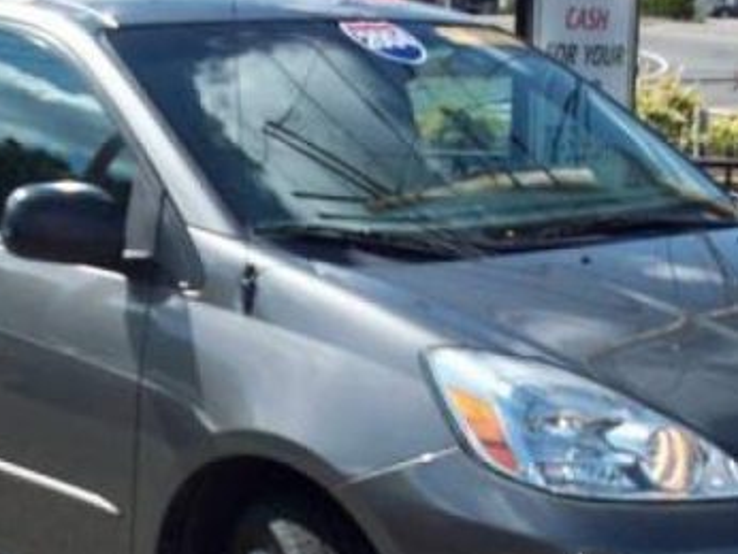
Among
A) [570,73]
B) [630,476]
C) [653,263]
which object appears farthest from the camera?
[570,73]

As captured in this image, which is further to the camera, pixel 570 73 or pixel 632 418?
pixel 570 73

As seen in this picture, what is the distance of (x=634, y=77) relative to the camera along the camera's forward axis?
9.35 meters

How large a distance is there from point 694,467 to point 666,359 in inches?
11.9

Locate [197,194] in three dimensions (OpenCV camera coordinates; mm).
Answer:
(-398, -190, 4212)

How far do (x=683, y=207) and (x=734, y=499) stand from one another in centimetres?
149

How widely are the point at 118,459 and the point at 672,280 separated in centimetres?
133

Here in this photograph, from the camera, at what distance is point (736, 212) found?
487 centimetres

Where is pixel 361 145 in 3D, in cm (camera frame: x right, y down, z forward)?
(-2, -32, 451)

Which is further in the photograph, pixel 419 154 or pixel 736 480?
pixel 419 154

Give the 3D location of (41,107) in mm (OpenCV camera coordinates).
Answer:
(-850, -440, 4712)

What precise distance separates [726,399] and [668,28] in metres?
74.3

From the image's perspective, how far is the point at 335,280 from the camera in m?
3.88

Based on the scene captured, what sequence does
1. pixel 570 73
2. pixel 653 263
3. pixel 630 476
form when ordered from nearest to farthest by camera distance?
pixel 630 476 → pixel 653 263 → pixel 570 73

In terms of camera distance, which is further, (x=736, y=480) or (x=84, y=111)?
(x=84, y=111)

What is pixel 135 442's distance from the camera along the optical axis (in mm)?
4136

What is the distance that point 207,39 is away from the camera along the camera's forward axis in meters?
4.73

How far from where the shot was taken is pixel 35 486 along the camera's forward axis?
14.6 feet

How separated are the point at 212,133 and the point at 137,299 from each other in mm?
468

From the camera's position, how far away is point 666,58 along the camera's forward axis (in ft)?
174

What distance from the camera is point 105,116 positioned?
4494 mm

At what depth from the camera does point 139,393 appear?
4129mm

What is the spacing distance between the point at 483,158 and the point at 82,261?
109 centimetres
